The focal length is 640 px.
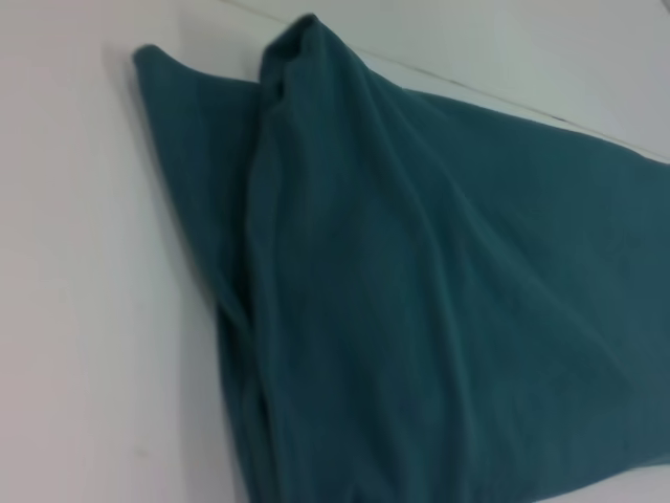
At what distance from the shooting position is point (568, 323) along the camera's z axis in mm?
331

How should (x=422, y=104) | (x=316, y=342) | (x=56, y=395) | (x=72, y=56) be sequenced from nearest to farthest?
(x=56, y=395), (x=316, y=342), (x=72, y=56), (x=422, y=104)

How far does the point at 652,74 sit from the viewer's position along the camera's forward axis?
0.70m

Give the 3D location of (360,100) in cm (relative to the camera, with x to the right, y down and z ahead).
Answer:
(1.4, -6.9, 28.2)

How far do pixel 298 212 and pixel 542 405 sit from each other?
0.14 m

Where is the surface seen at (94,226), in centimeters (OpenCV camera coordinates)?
(-8.0, -1.0, 22.1)

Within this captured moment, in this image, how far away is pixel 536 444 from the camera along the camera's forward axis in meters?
0.28

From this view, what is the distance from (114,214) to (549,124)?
0.36 m

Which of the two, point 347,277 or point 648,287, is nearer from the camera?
point 347,277

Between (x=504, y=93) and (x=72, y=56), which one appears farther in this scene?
(x=504, y=93)

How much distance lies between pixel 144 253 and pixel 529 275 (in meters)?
0.20

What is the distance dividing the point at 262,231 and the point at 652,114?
21.09 inches

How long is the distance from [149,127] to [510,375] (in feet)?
0.62

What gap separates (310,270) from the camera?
0.778 ft

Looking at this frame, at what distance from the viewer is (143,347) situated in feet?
0.68

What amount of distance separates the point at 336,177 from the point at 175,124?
0.07 metres

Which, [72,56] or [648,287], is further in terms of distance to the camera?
[648,287]

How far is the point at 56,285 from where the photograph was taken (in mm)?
202

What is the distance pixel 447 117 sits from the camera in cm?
38.9

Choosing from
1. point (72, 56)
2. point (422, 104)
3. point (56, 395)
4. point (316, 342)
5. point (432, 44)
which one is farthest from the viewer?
point (432, 44)

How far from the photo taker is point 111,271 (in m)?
0.21

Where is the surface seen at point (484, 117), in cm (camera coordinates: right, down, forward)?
(10.1, -8.9, 41.5)

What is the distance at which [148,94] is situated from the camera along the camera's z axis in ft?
0.85
